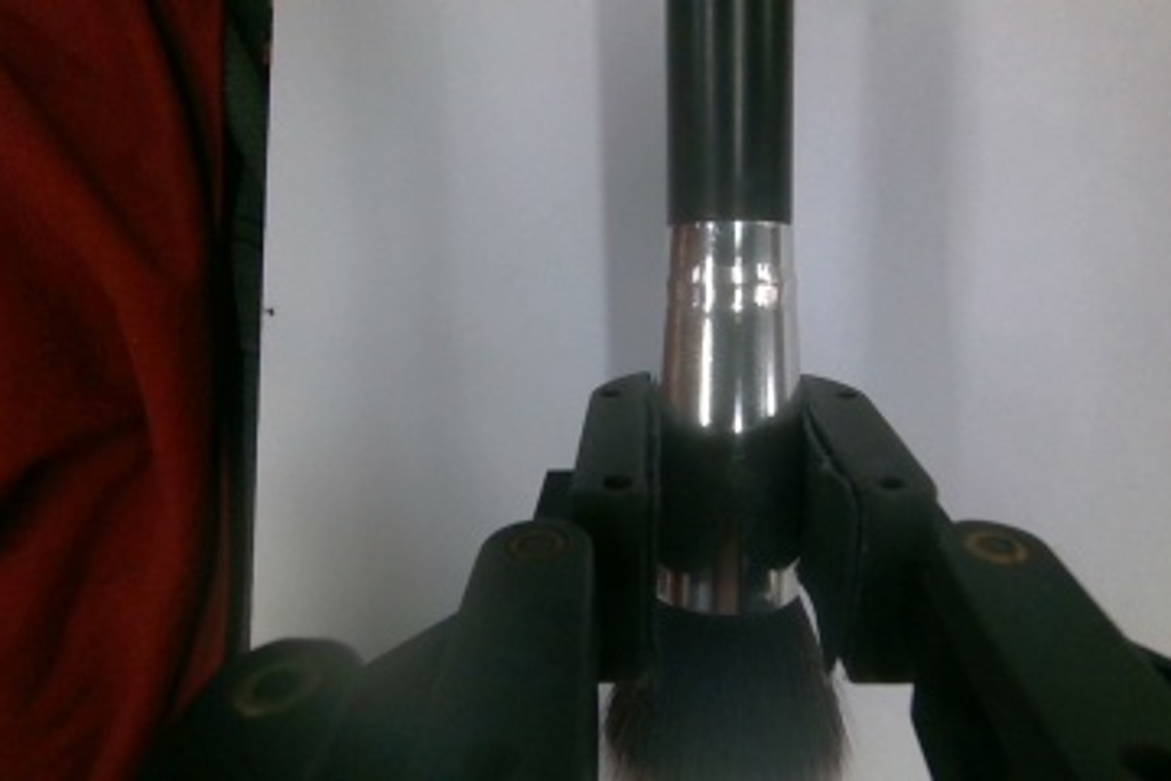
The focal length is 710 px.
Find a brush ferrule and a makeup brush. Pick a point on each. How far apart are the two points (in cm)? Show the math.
Brush ferrule: pixel (730, 372), depth ≈ 7.6 cm
Makeup brush: pixel (723, 714), depth ≈ 7.5 cm
Gap across the image ≈ 3.6 cm
Depth gap = 7.6 - 7.5 = 0.1 cm
Distance = sqrt(gap across the image^2 + depth gap^2) = sqrt(3.6^2 + 0.1^2) = 3.6 cm
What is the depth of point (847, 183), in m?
0.154
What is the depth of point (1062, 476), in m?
0.150
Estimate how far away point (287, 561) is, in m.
0.164
